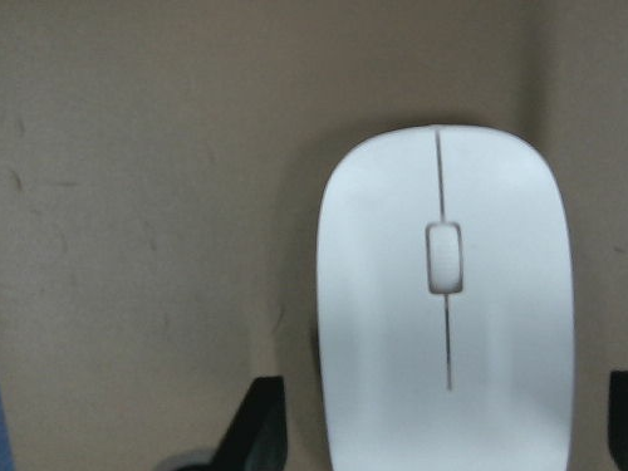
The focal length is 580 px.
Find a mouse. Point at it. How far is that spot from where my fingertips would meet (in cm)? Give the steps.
Where the fingertips would meet: pixel (443, 391), depth ≈ 16.0 cm
Mouse: pixel (446, 294), depth ≈ 13.1 cm
Ahead = object depth − fingertip depth = 13.1 − 16.0 = -2.9 cm
Right of the fingertips ≈ -0.1 cm
Down from the fingertips ≈ -3.2 cm
Total distance = √(ahead² + right² + down²) = √((-2.9)² + (-0.1)² + (-3.2)²) = 4.3 cm
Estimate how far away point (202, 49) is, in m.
0.14
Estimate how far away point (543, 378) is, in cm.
13.5
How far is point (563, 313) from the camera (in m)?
0.13
